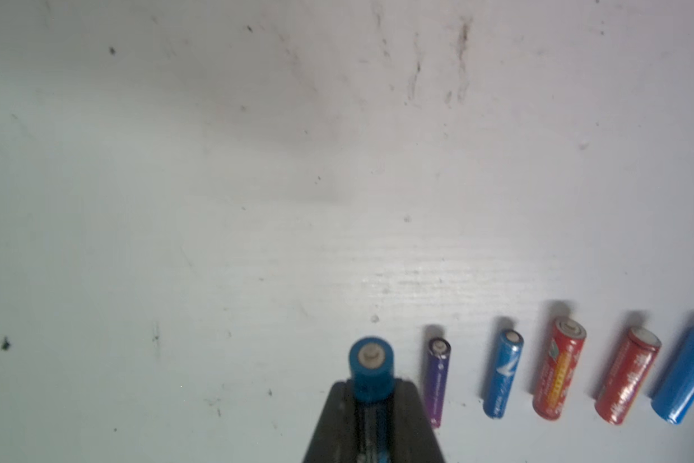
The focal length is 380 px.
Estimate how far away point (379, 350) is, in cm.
8.1
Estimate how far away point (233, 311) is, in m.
0.15
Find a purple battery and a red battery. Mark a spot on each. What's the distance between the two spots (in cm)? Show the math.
Purple battery: pixel (436, 348), depth ~ 16.2 cm
Red battery: pixel (638, 350), depth ~ 17.4 cm
Offset in the image plane ~ 9.5 cm
Depth offset = 17.4 - 16.2 = 1.2 cm
Straight-line distance = sqrt(offset in the image plane**2 + depth offset**2) = sqrt(9.5**2 + 1.2**2) = 9.6 cm
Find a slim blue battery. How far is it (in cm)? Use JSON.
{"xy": [372, 352], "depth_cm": 8.1}
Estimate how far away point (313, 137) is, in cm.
12.9
